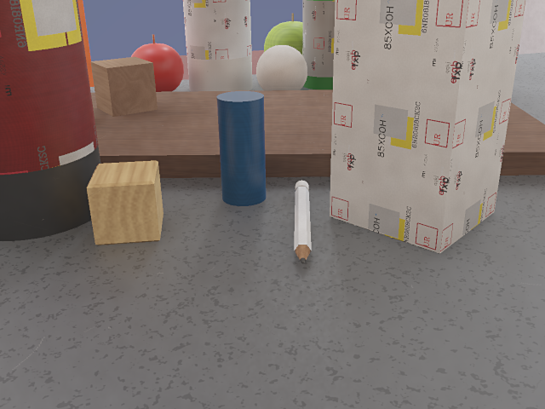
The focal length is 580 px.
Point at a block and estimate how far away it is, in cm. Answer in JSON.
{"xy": [124, 85], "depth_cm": 50.7}
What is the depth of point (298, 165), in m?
0.41
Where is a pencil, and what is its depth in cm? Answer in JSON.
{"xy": [302, 221], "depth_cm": 32.5}
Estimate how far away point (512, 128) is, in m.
0.46
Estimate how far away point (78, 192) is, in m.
0.34
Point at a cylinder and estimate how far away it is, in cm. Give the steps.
Location: (242, 147)
Opposite edges: (240, 91), (243, 205)
Apparent size = √((243 − 240)² + (205 − 91)²) = 114 px
Physical size ≈ 7.1 cm
Distance from the camera = focal length × physical size ÷ apparent size = 580 × 7.1 ÷ 114 = 36.1 cm
